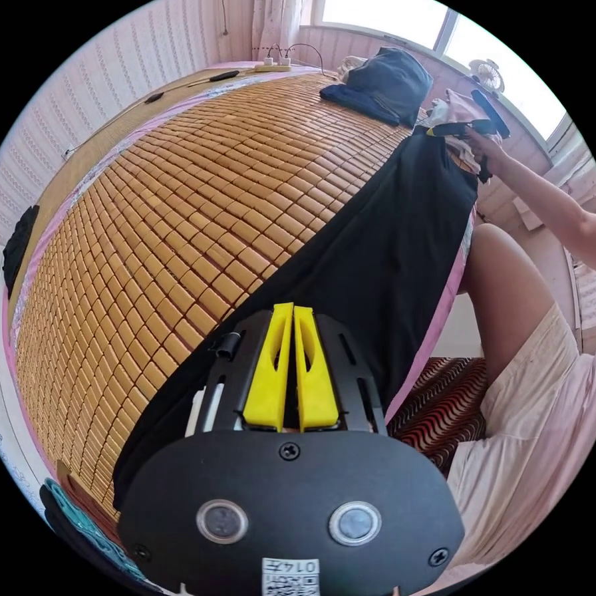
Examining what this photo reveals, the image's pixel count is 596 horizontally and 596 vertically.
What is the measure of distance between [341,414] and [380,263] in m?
0.205

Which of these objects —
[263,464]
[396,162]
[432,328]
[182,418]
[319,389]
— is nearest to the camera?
[263,464]

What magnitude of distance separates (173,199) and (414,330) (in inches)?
16.39

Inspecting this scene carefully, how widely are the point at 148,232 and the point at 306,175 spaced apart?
0.269 meters

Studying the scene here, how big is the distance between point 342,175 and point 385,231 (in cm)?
12.7

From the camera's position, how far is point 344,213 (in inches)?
9.63

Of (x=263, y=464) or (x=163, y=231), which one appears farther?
(x=163, y=231)

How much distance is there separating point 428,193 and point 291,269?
12.09 inches

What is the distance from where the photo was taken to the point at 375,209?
9.69 inches

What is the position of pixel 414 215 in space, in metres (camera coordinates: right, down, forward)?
(0.187, -0.132, 0.251)

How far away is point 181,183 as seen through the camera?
0.850 feet

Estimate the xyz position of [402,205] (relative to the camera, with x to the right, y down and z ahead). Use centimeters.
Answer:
(16.8, -15.0, 25.4)

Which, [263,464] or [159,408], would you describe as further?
[159,408]

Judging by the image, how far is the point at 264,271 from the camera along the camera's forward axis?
220 mm

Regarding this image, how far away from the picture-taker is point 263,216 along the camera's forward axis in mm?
243

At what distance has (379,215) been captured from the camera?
0.244 meters

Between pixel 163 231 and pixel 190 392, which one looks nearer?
pixel 190 392

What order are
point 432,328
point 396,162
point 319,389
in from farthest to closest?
point 396,162 → point 432,328 → point 319,389

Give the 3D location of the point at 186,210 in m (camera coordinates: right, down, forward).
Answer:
(-0.173, -0.138, 0.245)

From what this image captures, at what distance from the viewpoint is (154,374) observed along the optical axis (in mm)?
175

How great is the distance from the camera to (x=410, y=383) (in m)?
0.217

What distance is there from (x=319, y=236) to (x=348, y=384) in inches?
7.84

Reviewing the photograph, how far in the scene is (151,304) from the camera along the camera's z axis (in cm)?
20.1
